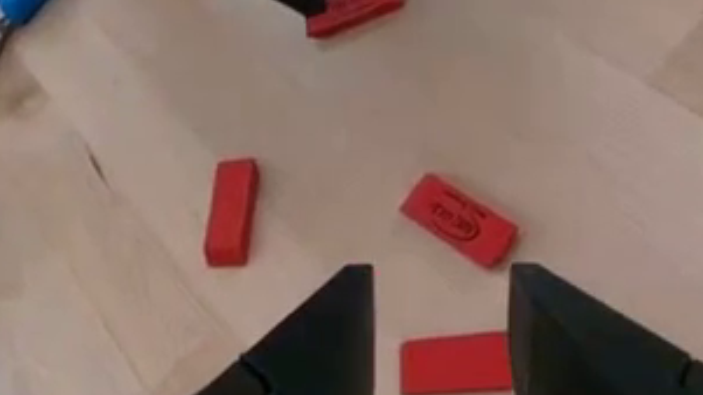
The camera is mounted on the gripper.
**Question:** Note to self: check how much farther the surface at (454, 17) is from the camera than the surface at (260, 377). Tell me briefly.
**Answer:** 27.3cm more distance.

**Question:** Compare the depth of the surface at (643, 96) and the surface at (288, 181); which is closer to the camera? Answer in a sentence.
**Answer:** I'd say the surface at (643, 96).

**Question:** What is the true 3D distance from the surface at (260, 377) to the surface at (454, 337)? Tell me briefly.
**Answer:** 21.9cm

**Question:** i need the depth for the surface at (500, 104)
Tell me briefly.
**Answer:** Close to 31.7cm.

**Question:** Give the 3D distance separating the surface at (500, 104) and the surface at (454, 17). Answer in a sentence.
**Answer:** It's about 5.3cm.

